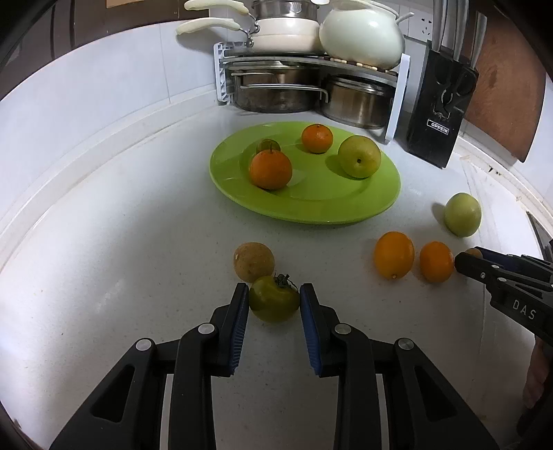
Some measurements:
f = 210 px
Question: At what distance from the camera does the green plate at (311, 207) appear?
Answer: It's roughly 7.0 inches from the lens.

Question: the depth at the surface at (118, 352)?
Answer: Roughly 4.1 inches.

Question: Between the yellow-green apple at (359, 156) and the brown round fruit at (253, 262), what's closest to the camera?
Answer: The brown round fruit is closer to the camera.

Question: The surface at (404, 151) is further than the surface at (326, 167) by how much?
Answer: By about 2.6 inches.

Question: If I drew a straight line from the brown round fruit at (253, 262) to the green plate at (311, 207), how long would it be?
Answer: Best guess: 2.9 inches.

